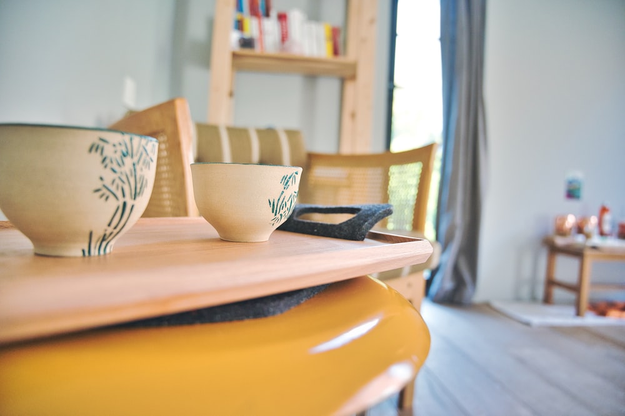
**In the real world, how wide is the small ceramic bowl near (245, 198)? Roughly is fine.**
0.1 m

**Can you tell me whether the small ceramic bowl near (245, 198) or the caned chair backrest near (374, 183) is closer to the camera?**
The small ceramic bowl

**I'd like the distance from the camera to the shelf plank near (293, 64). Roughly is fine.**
1.7 m

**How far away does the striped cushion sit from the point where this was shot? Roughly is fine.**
1.4 m

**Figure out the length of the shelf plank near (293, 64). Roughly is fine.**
0.5 m

